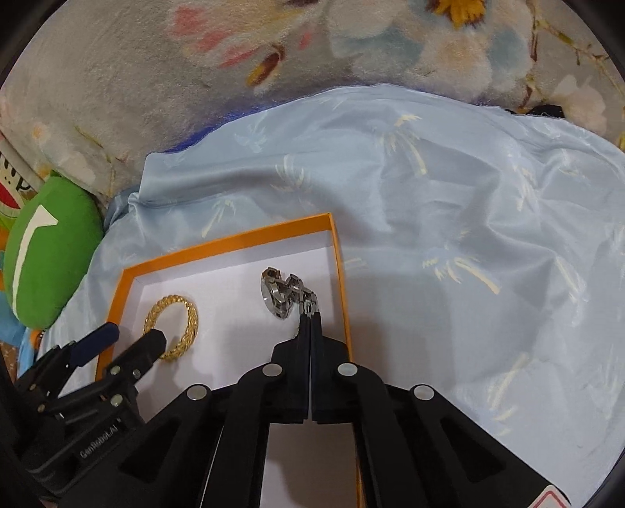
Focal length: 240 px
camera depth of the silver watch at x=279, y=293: 142 millimeters
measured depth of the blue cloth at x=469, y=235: 127 millimeters
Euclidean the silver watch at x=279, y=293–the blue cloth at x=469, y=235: 122 millimeters
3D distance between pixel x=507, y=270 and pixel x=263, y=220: 176 millimeters
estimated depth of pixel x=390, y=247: 153 millimeters
